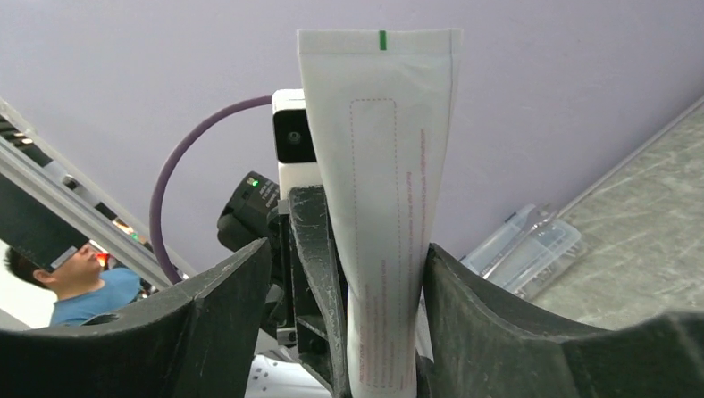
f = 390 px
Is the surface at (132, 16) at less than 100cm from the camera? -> Yep.
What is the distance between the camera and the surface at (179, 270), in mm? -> 727mm from the camera.
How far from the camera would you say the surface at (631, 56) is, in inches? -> It's roughly 25.1in from the lens.
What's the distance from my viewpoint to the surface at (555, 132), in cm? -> Estimated at 66.7cm.
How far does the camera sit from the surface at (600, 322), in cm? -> It's about 47.3cm away.
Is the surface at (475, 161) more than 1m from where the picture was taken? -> Nope.
